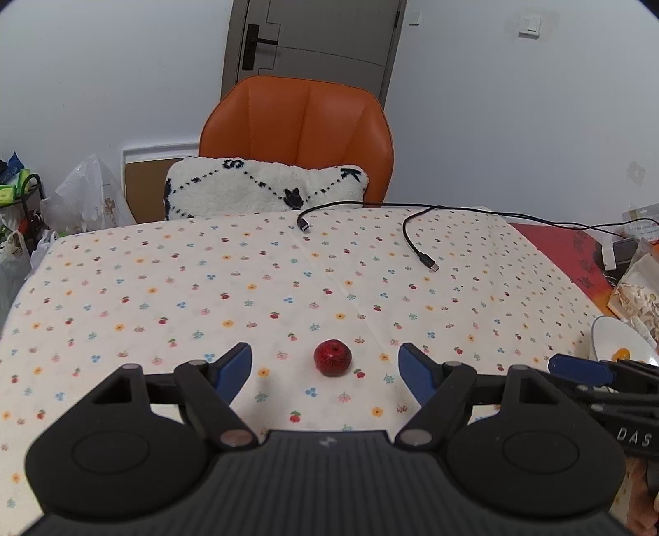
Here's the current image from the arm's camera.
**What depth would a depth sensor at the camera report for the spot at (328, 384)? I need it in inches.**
About 7.7 inches

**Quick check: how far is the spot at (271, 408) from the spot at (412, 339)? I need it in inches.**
About 5.0 inches

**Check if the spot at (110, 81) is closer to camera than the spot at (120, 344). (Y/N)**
N

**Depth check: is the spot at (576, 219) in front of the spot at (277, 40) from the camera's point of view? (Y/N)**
Y

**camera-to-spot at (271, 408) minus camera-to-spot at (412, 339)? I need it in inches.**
About -2.6 inches

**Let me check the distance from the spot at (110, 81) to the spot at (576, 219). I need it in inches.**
About 75.6 inches

